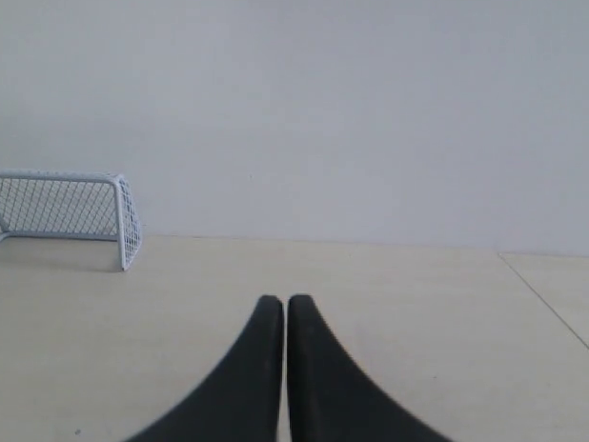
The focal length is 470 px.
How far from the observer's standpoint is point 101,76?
1.970ft

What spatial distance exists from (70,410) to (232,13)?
460 millimetres

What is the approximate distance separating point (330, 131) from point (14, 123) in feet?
1.385

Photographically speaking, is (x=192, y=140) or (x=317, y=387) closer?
(x=317, y=387)

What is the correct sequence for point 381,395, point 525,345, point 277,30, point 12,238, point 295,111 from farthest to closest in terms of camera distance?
point 12,238, point 295,111, point 277,30, point 525,345, point 381,395

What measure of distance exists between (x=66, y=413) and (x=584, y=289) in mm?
632

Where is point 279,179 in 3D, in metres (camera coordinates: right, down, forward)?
(-0.021, -0.059, 0.666)

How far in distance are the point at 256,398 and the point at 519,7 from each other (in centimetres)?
64.6

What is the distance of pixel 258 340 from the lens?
0.092 m

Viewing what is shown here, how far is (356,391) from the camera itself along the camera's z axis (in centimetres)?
7.6

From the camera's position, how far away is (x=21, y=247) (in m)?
0.644

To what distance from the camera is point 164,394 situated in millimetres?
418

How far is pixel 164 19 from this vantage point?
57.3 centimetres

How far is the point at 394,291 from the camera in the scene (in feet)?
1.976

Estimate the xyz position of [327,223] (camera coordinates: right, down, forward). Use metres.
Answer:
(0.049, 0.003, 0.698)

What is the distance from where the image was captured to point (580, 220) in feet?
2.308

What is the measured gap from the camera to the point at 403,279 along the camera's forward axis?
632mm

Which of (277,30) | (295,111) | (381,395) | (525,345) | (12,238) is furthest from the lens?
(12,238)

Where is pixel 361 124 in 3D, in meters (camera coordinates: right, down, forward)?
(0.091, -0.131, 0.634)

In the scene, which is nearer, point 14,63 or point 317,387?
point 317,387

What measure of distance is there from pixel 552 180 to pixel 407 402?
423 millimetres

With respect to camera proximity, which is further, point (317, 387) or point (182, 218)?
point (182, 218)

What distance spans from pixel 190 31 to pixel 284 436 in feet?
1.860
